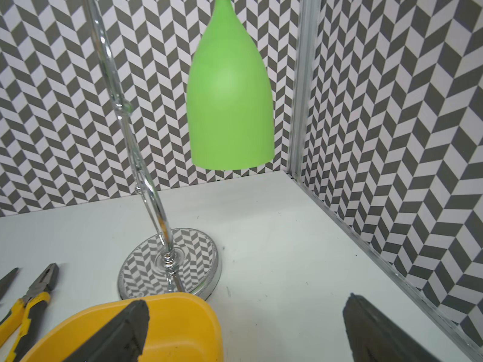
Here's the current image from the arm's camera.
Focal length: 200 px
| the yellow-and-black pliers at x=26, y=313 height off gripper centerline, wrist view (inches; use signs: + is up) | -6.0 |
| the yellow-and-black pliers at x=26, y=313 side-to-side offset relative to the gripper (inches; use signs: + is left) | 10.2 |
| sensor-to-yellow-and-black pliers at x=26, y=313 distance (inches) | 9.9 |
